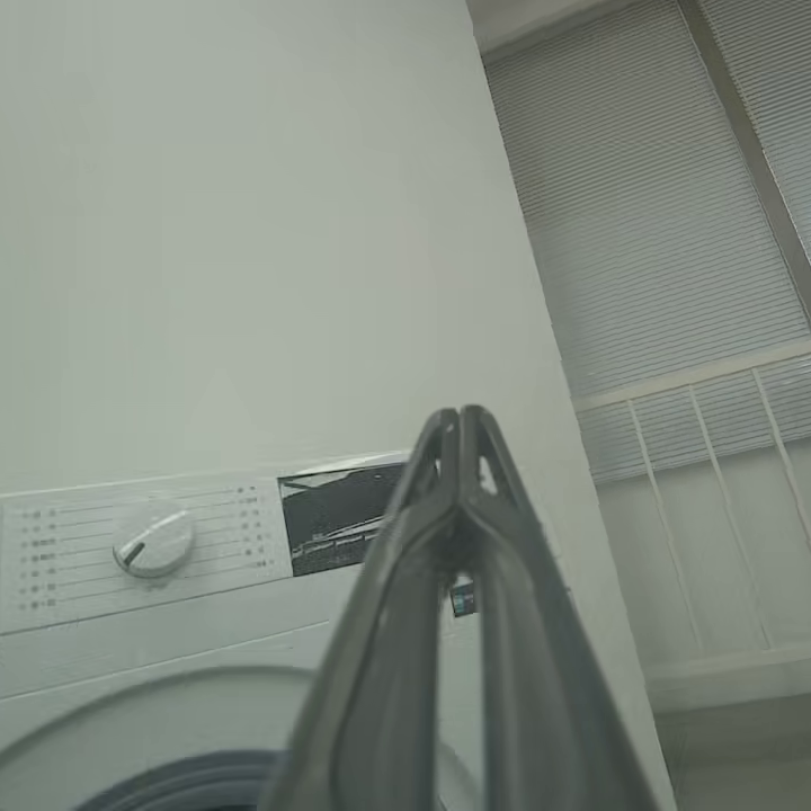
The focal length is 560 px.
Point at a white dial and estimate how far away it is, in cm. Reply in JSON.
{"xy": [154, 531], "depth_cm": 40.7}
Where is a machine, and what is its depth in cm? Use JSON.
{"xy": [35, 651], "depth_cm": 35.8}
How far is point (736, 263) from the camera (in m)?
1.186
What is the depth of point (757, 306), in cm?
116.7
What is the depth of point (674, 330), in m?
1.241
